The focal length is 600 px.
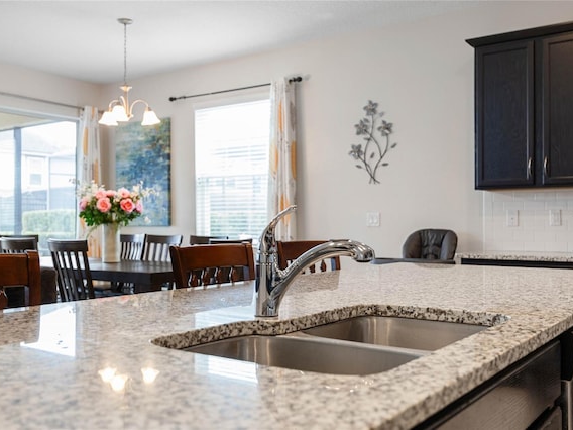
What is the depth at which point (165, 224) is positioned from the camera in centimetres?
665

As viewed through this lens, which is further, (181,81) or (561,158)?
(181,81)

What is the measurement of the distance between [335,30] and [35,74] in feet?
11.2

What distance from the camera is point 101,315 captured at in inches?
49.5

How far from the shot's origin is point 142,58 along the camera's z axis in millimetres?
6040

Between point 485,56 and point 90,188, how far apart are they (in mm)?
3092

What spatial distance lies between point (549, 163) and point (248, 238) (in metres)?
2.60

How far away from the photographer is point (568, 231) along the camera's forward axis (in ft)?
14.1

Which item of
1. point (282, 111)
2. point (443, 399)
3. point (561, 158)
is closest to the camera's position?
point (443, 399)

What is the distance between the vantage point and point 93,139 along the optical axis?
693 centimetres

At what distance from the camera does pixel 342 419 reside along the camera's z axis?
0.60 metres

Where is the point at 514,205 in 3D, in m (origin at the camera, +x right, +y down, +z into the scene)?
(1.72, -0.07, 4.50)

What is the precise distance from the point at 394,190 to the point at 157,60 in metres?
2.83

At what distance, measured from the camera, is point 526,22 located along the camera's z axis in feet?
14.7

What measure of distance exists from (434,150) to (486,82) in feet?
2.67

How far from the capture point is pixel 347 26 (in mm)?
5169

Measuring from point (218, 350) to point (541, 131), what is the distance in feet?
11.5

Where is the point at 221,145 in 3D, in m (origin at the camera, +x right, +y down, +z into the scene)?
(-0.68, -0.72, 6.27)

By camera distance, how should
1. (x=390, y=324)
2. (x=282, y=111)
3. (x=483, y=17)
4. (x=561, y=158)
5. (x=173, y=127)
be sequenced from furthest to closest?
(x=173, y=127), (x=282, y=111), (x=483, y=17), (x=561, y=158), (x=390, y=324)

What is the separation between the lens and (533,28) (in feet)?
13.1

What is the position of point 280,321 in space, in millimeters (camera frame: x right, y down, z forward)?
(-11, 218, 1229)

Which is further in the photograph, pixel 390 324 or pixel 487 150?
pixel 487 150

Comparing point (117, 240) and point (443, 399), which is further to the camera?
point (117, 240)
